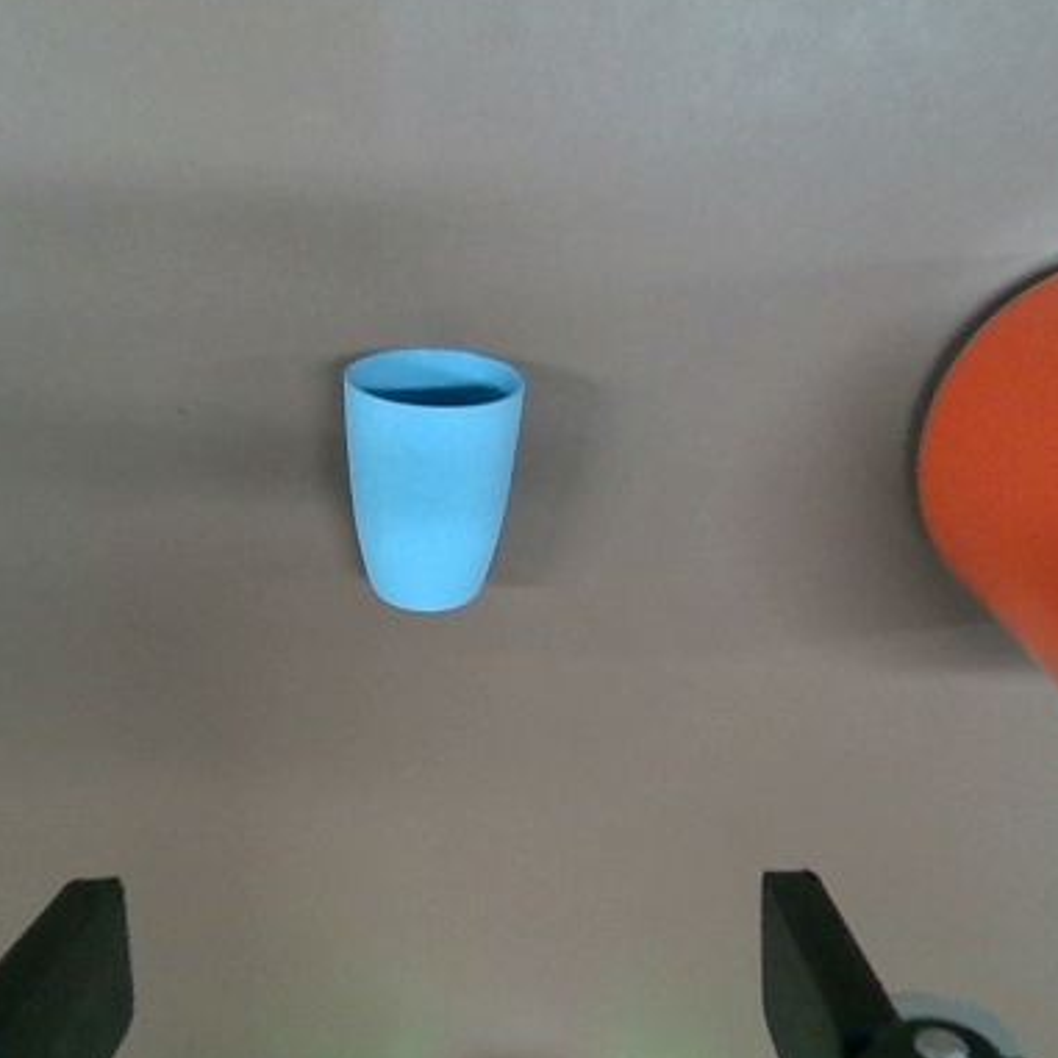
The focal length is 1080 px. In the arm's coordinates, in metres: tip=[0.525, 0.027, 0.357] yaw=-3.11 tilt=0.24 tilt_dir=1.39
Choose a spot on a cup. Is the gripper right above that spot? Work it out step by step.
Cup: pixel (434, 417)
Spot straight below the gripper: (524, 359)
Error right in the picture ≈ -0.035 m
Error up in the picture ≈ -0.010 m
Picture right, in the arm's axes = (cos(yaw), sin(yaw)) = (cos(-3.11), sin(-3.11)) = (-1.000, -0.032)
Picture up, in the arm's axes = (-sin(yaw), cos(yaw)) = (0.032, -1.000)
Move = error right × picture right + error up × picture up = -0.035 × (-1.000, -0.032) + (-0.010) × (0.032, -1.000) = (0.035, 0.011) m
Goal = tip + move = (0.525, 0.027) + (0.035, 0.011) = (0.560, 0.038) m
Length of the move = √(0.035² + 0.011²) = 0.037 m
Lined up (within 0.02 m)? 0.037 ≥ 0.02, so no
